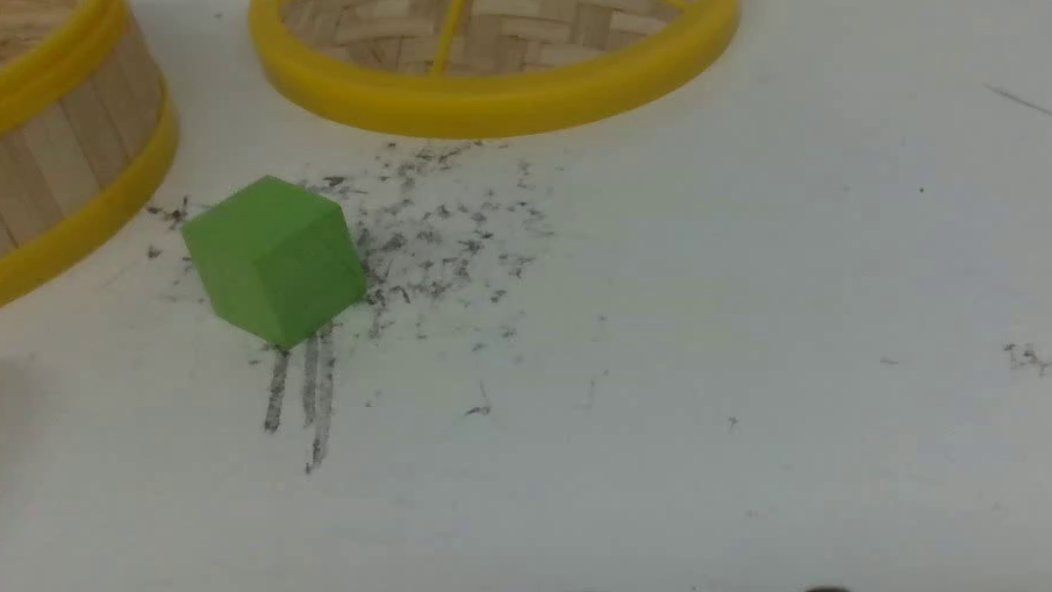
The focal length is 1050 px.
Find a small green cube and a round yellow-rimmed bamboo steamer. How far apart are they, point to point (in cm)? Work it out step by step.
Small green cube: at (277, 258), depth ≈ 31.3 cm
Round yellow-rimmed bamboo steamer: at (11, 180), depth ≈ 33.6 cm
Gap in the image plane ≈ 9.7 cm
Depth gap = 33.6 - 31.3 = 2.3 cm
Distance = √(gap in the image plane² + depth gap²) = √(9.7² + 2.3²) = 10.0 cm
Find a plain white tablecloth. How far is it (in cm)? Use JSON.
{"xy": [939, 368], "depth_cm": 31.4}
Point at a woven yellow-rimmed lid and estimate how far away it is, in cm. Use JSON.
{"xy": [499, 105], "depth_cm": 40.3}
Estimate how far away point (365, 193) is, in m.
0.390
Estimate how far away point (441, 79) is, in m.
0.409
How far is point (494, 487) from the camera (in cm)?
28.8
